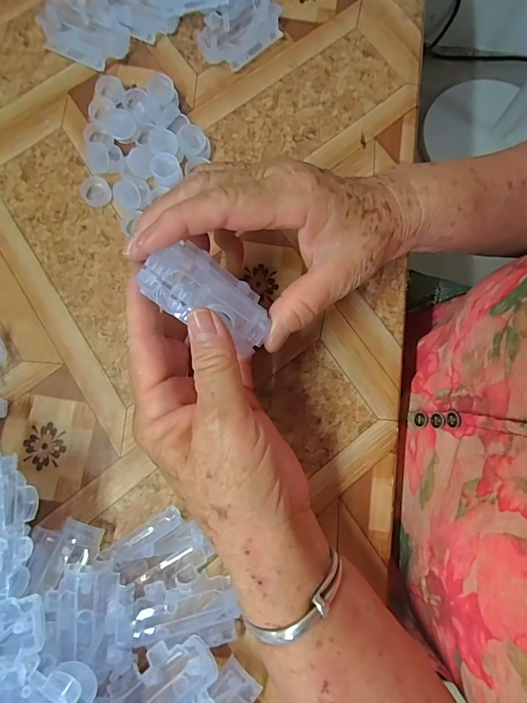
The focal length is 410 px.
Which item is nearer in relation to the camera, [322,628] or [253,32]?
[322,628]

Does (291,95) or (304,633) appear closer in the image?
(304,633)

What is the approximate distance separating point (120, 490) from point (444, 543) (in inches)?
7.76

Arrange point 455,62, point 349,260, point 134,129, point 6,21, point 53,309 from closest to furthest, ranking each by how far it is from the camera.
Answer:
point 349,260
point 53,309
point 134,129
point 6,21
point 455,62

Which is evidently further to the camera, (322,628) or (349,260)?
(349,260)

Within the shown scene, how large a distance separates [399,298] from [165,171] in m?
0.190

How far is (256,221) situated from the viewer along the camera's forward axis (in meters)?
0.206

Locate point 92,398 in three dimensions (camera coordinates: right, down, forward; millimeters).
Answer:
(-113, 31, 274)

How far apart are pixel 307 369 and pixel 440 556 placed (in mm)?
135

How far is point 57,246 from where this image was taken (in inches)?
11.84

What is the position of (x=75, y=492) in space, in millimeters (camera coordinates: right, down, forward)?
(-119, 89, 260)

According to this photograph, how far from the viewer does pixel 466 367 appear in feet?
0.889

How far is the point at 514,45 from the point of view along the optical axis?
5.960ft

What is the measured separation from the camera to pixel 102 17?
34.3cm

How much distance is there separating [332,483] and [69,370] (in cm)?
18.9

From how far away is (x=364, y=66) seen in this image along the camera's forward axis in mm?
342

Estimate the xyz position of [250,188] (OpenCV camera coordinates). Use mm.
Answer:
(-6, -79, 203)

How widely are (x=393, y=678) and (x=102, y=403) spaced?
220mm

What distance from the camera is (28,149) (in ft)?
1.050

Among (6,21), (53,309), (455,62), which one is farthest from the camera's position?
(455,62)

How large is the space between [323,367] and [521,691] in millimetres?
187

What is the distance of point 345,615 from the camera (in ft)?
0.624

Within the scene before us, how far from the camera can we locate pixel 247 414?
183 millimetres
